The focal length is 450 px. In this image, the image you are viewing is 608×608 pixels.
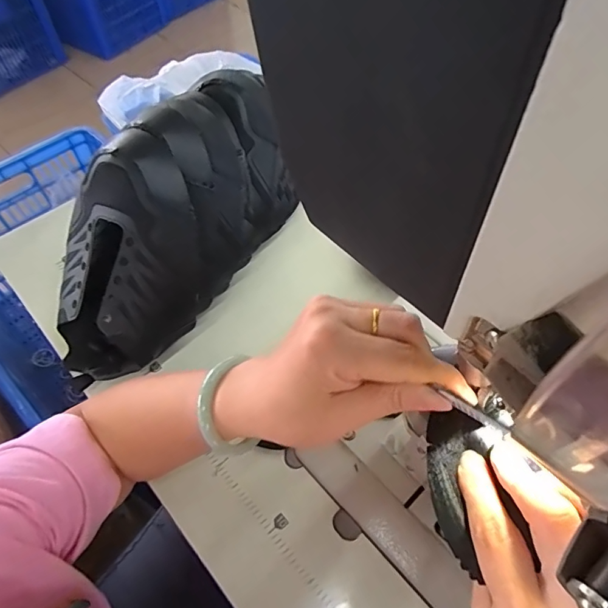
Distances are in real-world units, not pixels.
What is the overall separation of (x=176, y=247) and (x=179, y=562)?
0.33 m

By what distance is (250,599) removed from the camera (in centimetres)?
35.5

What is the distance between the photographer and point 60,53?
2.20 metres

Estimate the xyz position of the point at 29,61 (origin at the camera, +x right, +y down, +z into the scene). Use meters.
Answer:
(-1.264, -1.116, 2.077)

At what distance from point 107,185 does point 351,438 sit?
0.32m

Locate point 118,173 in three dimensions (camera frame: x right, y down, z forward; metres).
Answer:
(-0.161, -0.113, 0.391)

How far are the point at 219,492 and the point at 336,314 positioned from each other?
0.25 metres

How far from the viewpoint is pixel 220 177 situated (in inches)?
16.91

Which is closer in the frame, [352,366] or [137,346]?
[352,366]

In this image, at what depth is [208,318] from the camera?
0.51 metres

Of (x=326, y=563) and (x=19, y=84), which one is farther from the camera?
(x=19, y=84)

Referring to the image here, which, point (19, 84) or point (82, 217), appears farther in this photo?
point (19, 84)

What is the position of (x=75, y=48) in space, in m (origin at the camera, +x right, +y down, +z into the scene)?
(-1.110, -1.240, 2.192)

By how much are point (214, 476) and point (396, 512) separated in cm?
16.3

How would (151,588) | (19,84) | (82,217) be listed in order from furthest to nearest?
(19,84)
(151,588)
(82,217)

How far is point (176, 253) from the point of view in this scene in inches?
15.62

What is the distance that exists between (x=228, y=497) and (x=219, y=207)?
10.34 inches

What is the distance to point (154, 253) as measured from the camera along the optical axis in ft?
1.30

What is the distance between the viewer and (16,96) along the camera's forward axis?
2.04 metres

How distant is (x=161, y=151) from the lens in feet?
1.32

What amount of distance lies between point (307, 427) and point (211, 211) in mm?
245

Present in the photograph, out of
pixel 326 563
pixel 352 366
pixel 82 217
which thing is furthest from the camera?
pixel 82 217

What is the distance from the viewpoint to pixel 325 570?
0.37 m
